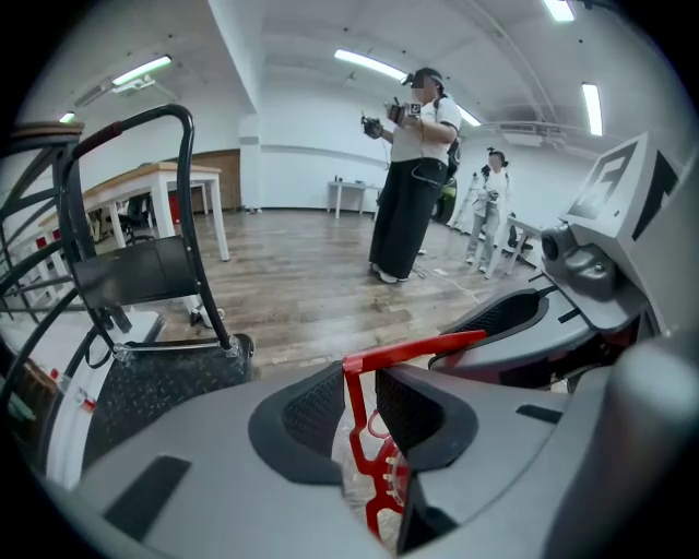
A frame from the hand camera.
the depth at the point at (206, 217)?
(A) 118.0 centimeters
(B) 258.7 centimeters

(B) 258.7 centimeters

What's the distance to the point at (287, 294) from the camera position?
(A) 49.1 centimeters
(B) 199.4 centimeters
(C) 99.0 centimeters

(C) 99.0 centimeters

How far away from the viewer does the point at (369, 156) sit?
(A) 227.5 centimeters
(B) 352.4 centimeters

(B) 352.4 centimeters

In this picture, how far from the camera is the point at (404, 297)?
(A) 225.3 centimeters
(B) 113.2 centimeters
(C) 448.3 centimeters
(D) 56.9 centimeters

(B) 113.2 centimeters

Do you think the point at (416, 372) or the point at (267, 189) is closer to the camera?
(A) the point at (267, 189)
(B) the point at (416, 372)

(B) the point at (416, 372)

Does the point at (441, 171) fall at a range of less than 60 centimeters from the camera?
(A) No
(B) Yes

(A) No

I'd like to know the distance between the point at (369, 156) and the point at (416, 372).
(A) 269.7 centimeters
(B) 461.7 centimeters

(B) 461.7 centimeters

